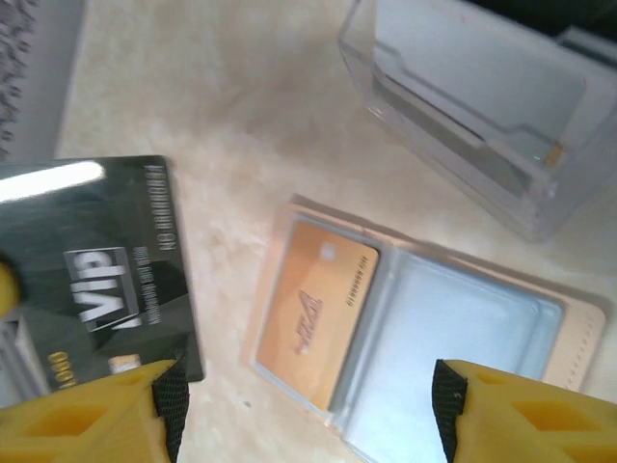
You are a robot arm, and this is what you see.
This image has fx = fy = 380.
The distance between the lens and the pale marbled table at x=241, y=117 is 262 millimetres.
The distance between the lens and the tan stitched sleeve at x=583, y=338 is 133 millimetres.
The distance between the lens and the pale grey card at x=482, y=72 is 124 millimetres.
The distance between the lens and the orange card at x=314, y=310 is 198 millimetres.
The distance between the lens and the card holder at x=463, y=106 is 137 millimetres.
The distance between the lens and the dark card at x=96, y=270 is 117 millimetres.
